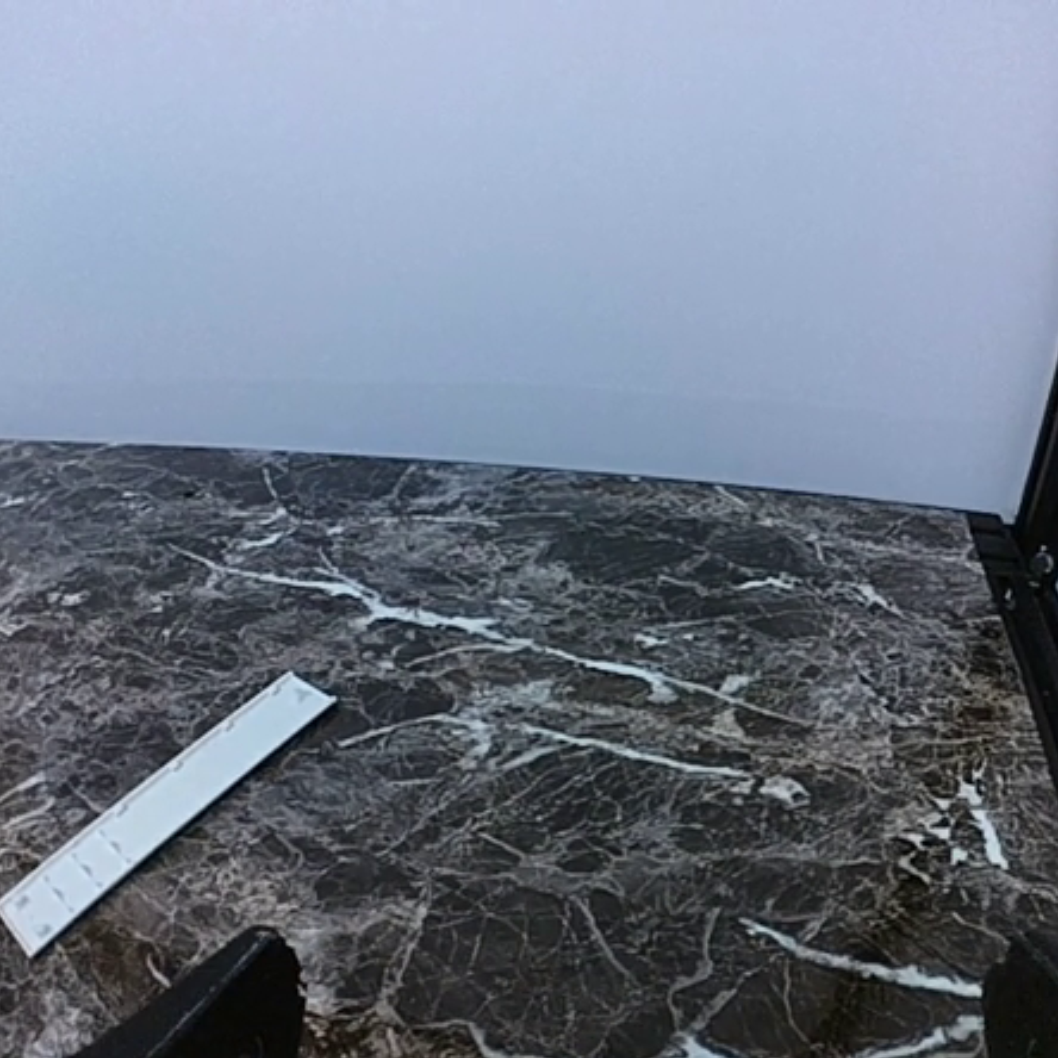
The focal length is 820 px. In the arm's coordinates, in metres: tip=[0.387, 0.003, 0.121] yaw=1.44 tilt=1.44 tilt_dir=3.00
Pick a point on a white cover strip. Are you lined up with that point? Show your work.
White cover strip: pixel (203, 773)
Where the gripper would land if lowered straight down: below the picture
Error right in the picture ≈ -0.155 m
Error up in the picture ≈ 0.127 m
Picture right, in the arm's axes = (cos(yaw), sin(yaw)) = (cos(1.44), sin(1.44)) = (0.130, 0.991)
Picture up, in the arm's axes = (-sin(yaw), cos(yaw)) = (-0.991, 0.130)
Move = error right · picture right + error up · picture up = -0.155 · (0.130, 0.991) + 0.127 · (-0.991, 0.130) = (-0.146, -0.137) m
Target = tip + move = (0.387, 0.003) + (-0.146, -0.137) = (0.241, -0.134) m
Length of the move = √((-0.146)² + (-0.137)²) = 0.200 m
Lined up (within 0.02 m)? 0.200 ≥ 0.02, so no
